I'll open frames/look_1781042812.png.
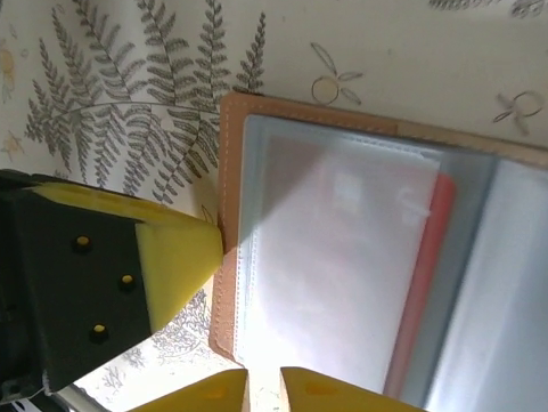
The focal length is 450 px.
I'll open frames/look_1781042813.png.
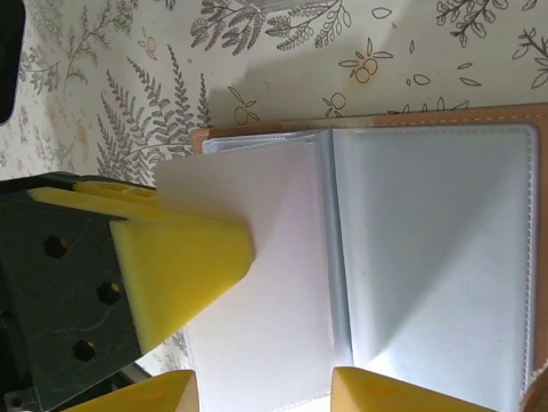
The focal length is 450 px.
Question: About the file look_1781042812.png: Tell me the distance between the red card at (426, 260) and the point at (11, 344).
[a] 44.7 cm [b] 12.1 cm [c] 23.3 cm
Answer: [b] 12.1 cm

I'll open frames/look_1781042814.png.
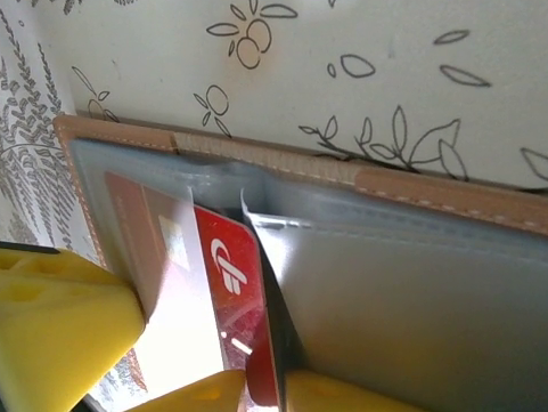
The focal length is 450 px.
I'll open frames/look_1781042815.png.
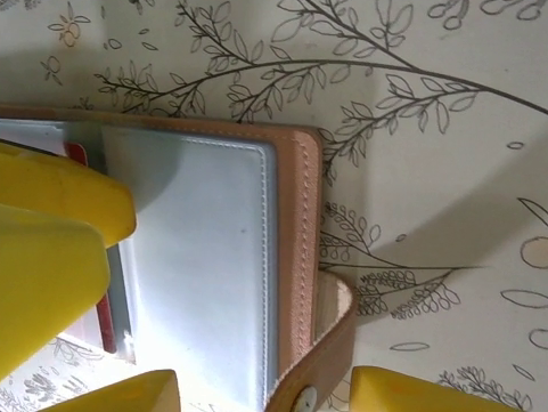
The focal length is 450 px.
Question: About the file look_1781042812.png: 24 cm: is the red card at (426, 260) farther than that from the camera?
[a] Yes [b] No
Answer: [b] No

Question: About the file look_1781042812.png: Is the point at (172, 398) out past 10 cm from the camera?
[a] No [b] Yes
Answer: [a] No

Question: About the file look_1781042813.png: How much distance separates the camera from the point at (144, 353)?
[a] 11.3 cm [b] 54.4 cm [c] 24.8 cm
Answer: [a] 11.3 cm

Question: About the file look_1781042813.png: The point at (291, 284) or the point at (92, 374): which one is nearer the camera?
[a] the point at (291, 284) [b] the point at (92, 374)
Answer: [b] the point at (92, 374)

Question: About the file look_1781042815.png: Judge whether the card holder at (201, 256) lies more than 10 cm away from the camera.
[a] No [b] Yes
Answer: [b] Yes

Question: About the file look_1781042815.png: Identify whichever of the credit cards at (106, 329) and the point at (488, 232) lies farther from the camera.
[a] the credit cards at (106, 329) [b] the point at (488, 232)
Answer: [a] the credit cards at (106, 329)

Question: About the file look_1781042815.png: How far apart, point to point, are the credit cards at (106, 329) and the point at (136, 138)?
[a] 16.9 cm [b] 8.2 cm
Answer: [b] 8.2 cm

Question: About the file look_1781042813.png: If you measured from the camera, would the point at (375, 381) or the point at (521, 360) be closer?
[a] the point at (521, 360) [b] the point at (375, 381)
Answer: [b] the point at (375, 381)

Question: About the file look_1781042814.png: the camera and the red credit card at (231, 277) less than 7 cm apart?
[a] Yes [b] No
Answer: [b] No

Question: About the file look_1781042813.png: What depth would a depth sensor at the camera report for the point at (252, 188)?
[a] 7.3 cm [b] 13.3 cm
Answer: [b] 13.3 cm

